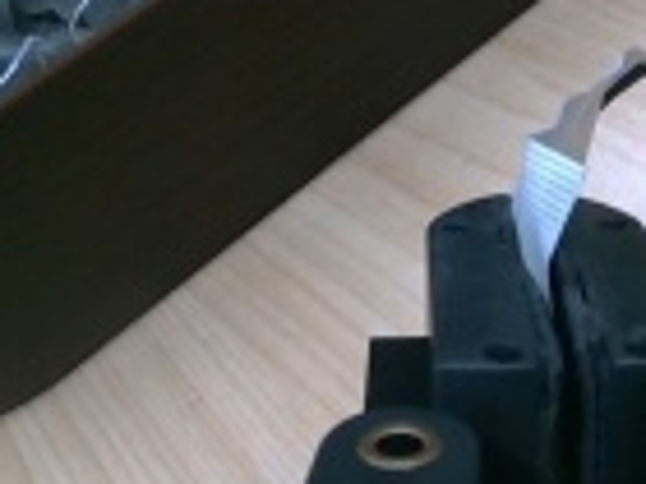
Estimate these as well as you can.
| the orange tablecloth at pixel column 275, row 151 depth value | Not visible. |
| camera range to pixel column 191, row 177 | 19.4 cm. |
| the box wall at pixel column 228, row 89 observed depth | 18.7 cm. |
